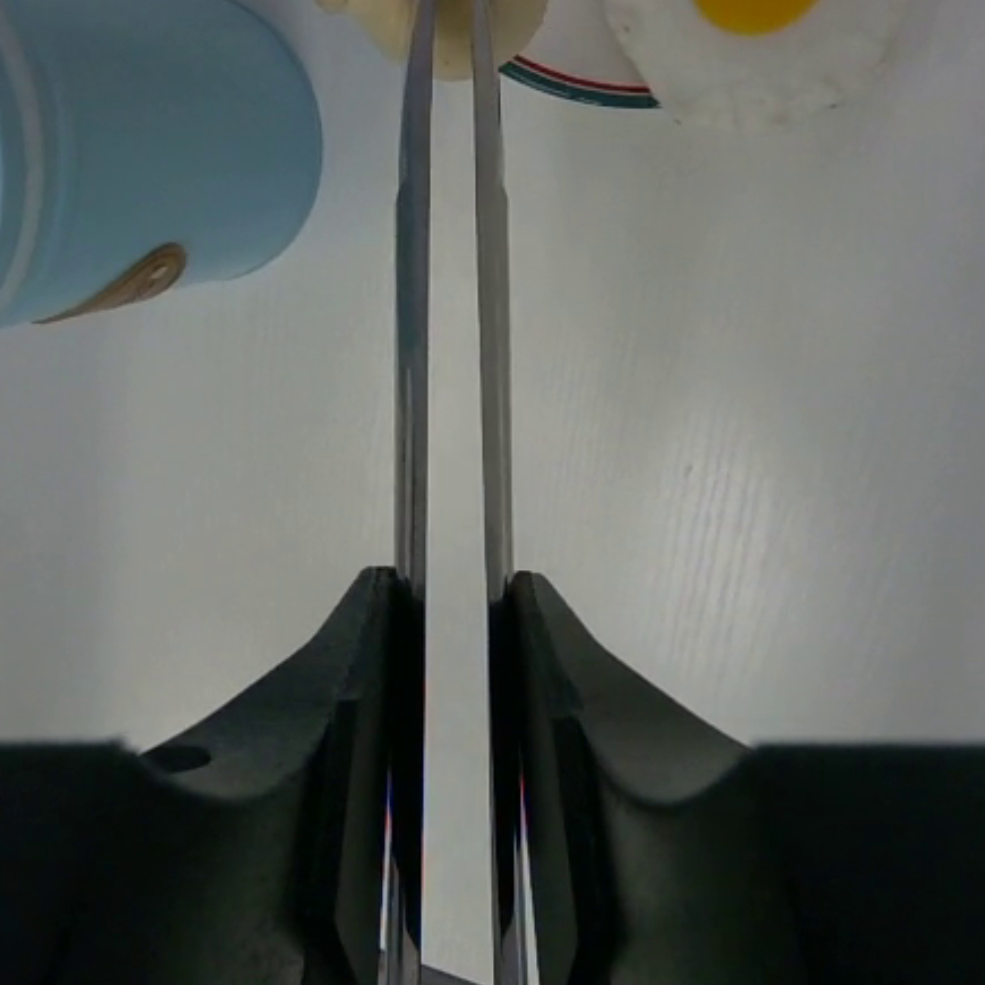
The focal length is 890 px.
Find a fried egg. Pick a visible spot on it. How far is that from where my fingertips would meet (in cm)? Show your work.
Where the fingertips would meet: pixel (455, 587), depth ~ 14.9 cm
Fried egg: pixel (757, 21), depth ~ 24.8 cm
Forward = object depth - fingertip depth = 24.8 - 14.9 = 9.9 cm
Right of the fingertips ~ 8.4 cm
Down from the fingertips ~ -14.7 cm
Distance = sqrt(forward**2 + right**2 + down**2) = sqrt(9.9**2 + 8.4**2 + (-14.7)**2) = 19.6 cm
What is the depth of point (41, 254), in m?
0.21
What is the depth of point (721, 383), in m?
0.31
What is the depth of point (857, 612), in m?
0.32
